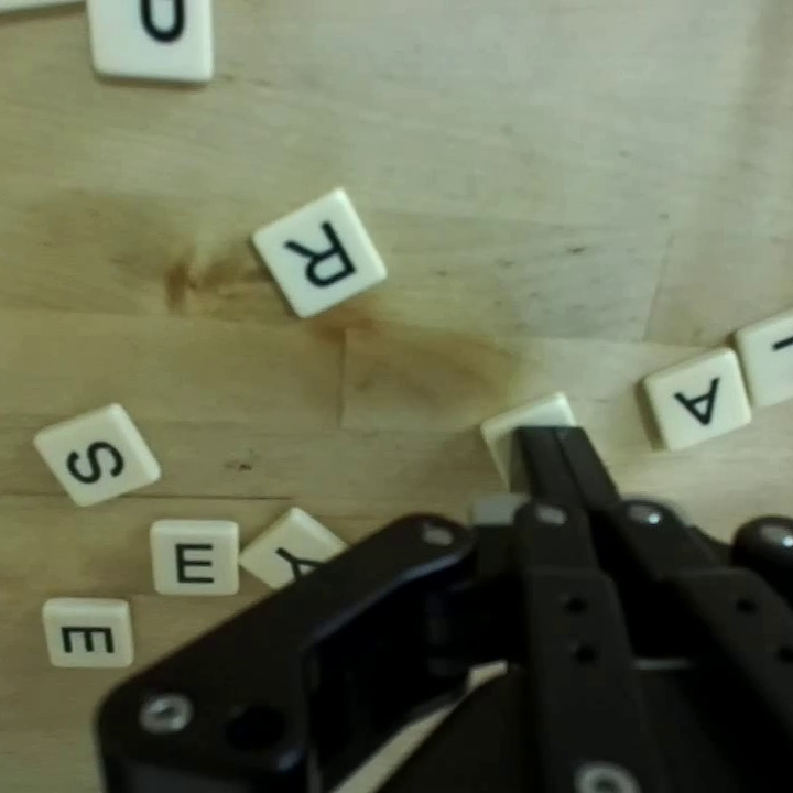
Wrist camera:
teleop here, will the pale tile located at (91, 447) fit between the pads at 0.008 meters open? Yes or no? Answer: no
Depth to the pale tile located at (91, 447), please. Tell me briefly. Answer: Around 0.163 meters.
